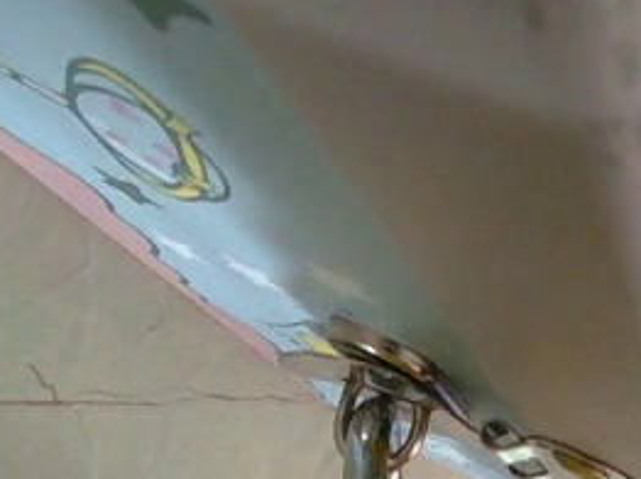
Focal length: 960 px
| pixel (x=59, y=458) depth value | 121 mm |
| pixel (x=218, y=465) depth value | 149 mm |
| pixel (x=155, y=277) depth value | 125 mm |
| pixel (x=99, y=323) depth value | 119 mm |
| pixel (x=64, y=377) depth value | 117 mm |
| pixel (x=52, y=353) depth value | 114 mm |
